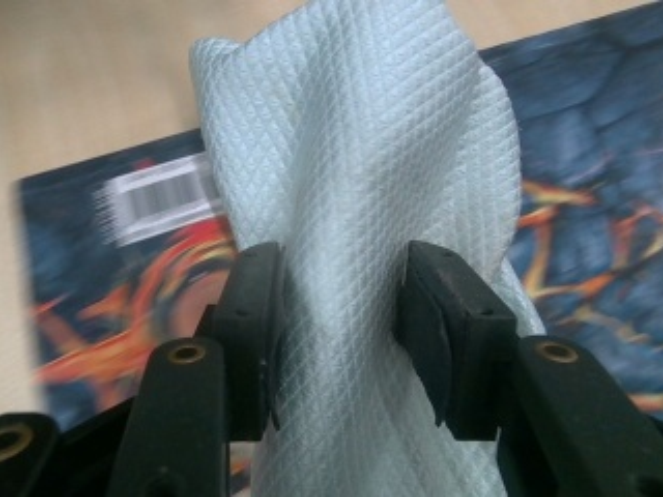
**Distance of point (543, 326) from the lens (inches)?**
About 4.5 in from the camera.

**Tell me how far it is between point (301, 336) and point (231, 353). Report lengths in inches.**
About 0.7 in apart.

**Where along the depth axis is point (255, 212), counting from the camera (inches)?**
The camera is 3.8 in from point (255, 212).

**Which of these is closer to the viewer: point (46, 154) or point (231, 353)?**
I'd say point (231, 353).

**Depth to point (301, 336), please. Report lengths in inches.**
Estimated at 3.1 in.

**Tell me the distance between the camera and point (388, 317). Report lengths in inches.**
It's 3.4 in away.

**Report the depth value at point (324, 406). Report lengths in inches.**
It's roughly 3.0 in from the lens.

**How far from point (543, 326) is point (388, 317) (inches)?**
The distance is about 2.0 in.

